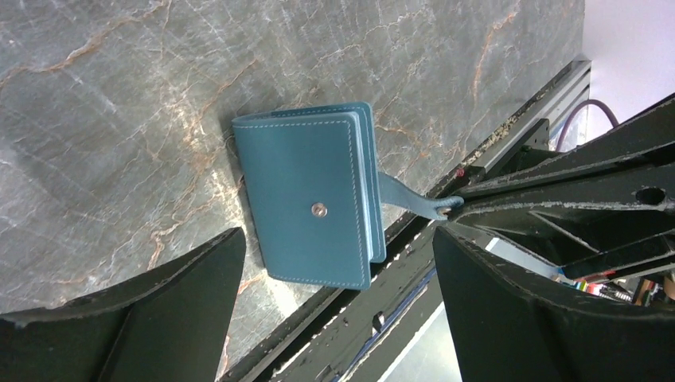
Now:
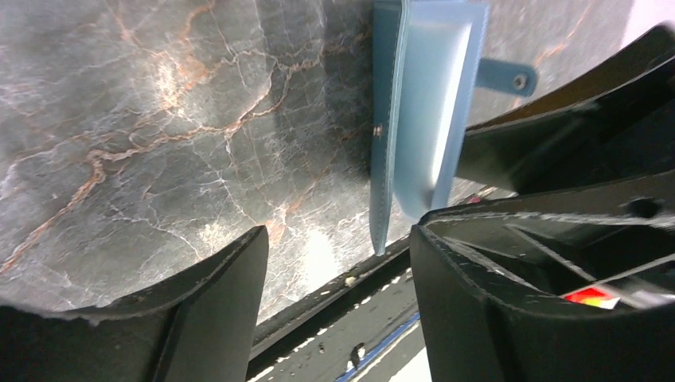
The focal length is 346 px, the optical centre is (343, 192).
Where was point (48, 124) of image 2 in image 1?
[125, 225]
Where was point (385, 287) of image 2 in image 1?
[389, 265]
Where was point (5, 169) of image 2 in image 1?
[110, 258]
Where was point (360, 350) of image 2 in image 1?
[380, 317]
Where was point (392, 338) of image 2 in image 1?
[407, 302]
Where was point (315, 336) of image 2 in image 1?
[338, 314]
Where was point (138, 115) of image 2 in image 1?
[174, 202]
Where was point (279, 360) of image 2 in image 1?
[314, 336]
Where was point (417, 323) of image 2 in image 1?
[426, 286]
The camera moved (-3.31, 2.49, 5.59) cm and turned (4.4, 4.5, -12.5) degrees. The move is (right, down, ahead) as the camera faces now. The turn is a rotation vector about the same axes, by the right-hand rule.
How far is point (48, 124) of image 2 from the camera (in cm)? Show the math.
Same point in image 1: (125, 225)
Lens distortion: small
With the camera's turn undone = (125, 225) rotated by (-4.4, -4.5, 12.5) degrees = (79, 200)
Parallax in y = 200 - 124 = 76 px
Pixels from centre = 200 - 192 = 8 px
Depth = (focal length · move down - pixels from centre · move ahead) / parallax = (346 · 2.49 - 8 · 5.59) / 76 = (861.54 - 44.72) / 76 = 816.82 / 76 = 10.7 cm
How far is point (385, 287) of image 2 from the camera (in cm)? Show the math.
Same point in image 1: (389, 265)
Lens distortion: small
With the camera's turn undone = (389, 265) rotated by (-4.4, -4.5, 12.5) degrees = (342, 298)
Parallax in x = 342 - 385 = -43 px
Pixels from centre = 342 - 343 = -1 px
Depth = (focal length · move right - pixels from centre · move ahead) / parallax = (346 · (-3.31) - (-1) · 5.59) / (-43) = (-1145.26 - (-5.59)) / (-43) = -1139.67 / (-43) = 26.5 cm
